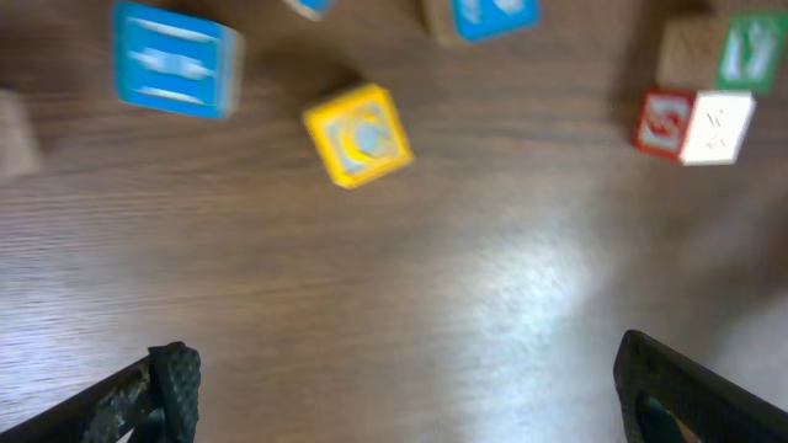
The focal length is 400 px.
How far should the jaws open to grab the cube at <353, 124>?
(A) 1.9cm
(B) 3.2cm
B
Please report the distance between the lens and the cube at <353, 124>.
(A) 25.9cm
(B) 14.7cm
B
